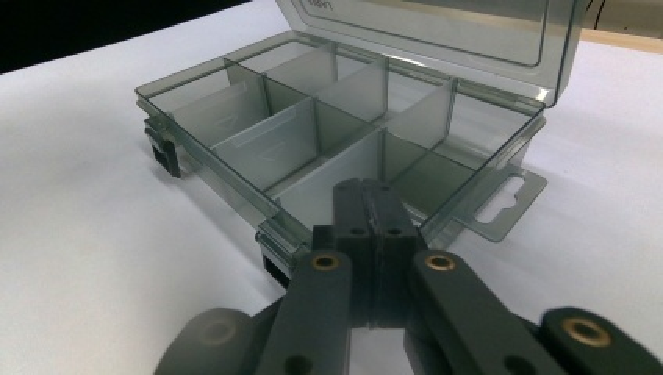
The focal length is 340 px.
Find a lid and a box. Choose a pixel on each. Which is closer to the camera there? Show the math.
Lid: pixel (501, 42), depth ≈ 15.4 cm
Box: pixel (396, 94), depth ≈ 22.5 cm
Comparison: 15.4 < 22.5
Answer: lid
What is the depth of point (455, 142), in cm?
20.6
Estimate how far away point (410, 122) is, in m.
0.173
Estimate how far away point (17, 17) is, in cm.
55.1
